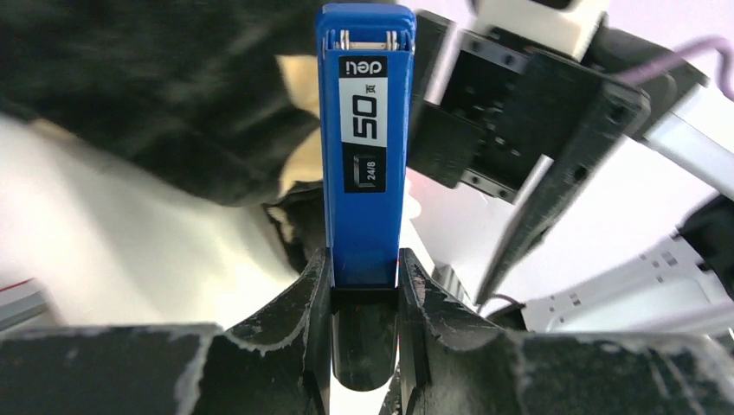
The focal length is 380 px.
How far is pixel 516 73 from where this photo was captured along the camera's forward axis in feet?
0.639

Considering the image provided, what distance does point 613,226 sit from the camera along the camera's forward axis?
71.0 cm

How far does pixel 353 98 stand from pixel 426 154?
0.148m

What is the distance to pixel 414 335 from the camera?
8.7 cm

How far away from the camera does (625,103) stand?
0.167 meters

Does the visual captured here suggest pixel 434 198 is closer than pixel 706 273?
No

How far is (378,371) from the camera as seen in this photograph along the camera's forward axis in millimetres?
141

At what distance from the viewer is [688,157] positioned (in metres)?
0.298

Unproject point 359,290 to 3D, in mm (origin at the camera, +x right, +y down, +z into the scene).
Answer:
(-5, 29, 131)

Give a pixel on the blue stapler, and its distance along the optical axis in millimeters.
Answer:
(363, 147), 110 millimeters

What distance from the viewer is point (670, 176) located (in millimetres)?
658

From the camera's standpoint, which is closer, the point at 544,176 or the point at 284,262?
the point at 544,176

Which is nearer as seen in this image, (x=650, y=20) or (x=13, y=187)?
(x=13, y=187)

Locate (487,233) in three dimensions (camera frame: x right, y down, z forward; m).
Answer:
(0.242, 0.053, 0.786)

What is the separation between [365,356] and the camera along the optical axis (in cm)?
13.8

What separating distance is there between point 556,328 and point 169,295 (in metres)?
0.412

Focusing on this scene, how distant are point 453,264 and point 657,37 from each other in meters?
0.549
